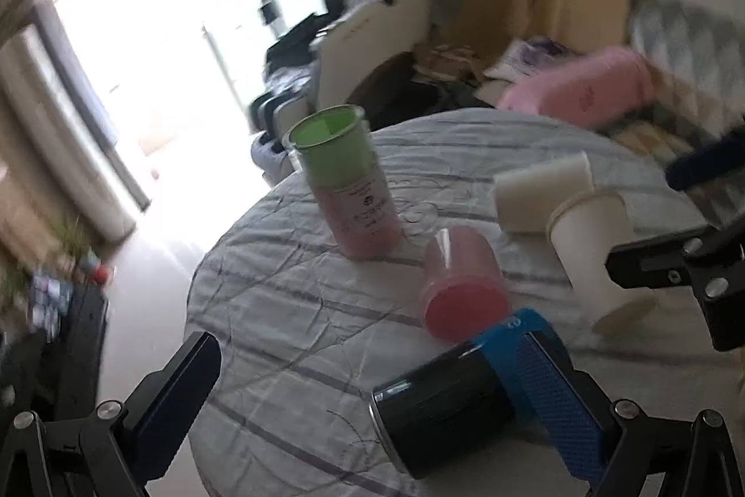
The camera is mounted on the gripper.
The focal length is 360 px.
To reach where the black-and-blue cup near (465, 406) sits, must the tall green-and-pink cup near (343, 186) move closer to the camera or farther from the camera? closer
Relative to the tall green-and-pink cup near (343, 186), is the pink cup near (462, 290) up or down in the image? down
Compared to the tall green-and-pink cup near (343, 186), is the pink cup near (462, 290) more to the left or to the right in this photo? right
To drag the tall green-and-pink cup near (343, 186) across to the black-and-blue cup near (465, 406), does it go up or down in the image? down
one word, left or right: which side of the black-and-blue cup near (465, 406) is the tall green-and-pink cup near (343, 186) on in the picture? left
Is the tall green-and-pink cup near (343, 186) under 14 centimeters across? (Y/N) Y.
